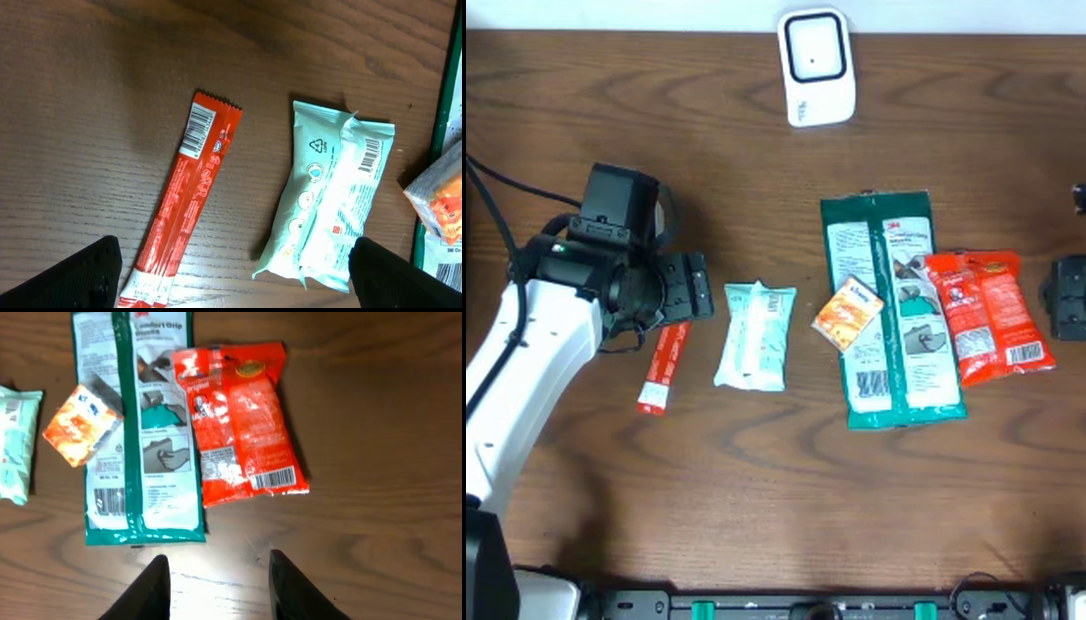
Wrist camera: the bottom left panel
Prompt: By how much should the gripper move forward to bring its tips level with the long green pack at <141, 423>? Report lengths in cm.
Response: 23.8 centimeters

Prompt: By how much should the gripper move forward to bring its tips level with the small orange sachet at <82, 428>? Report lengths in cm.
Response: 22.3 centimeters

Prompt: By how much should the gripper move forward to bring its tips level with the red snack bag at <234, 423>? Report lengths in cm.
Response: 21.3 centimeters

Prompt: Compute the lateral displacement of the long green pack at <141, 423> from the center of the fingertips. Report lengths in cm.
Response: Left 7.7 centimeters

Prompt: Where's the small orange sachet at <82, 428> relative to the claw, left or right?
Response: Left

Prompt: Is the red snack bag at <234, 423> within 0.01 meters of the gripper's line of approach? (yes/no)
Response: No

